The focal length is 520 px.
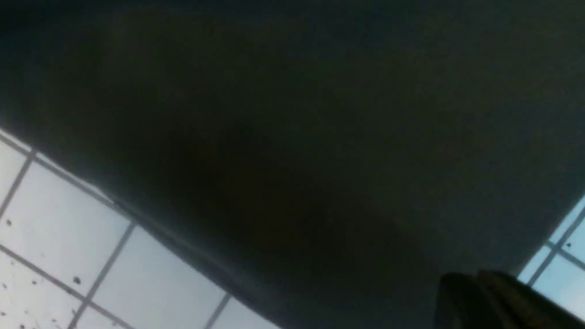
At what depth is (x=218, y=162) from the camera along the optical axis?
0.208m

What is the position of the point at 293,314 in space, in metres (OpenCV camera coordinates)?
(0.001, 0.062, 0.214)

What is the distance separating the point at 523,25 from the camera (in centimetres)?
19.7

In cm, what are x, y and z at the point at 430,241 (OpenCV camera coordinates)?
(5.4, 3.0, 20.5)

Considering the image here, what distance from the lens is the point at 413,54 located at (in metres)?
0.201

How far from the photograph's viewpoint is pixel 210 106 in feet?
0.678

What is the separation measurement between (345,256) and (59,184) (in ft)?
0.398

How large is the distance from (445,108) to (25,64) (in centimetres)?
16.6

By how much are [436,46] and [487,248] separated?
0.080 meters

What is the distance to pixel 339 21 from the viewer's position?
0.201 m

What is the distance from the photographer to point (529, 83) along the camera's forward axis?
199 millimetres

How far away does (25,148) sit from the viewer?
0.217 meters

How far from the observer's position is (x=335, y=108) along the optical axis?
0.204 m

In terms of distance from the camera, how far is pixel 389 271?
0.679 ft

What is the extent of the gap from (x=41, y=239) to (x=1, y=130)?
0.157 feet

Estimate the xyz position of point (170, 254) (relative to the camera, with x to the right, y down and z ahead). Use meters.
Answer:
(-0.051, 0.038, 0.216)

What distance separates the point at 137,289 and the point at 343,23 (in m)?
0.137
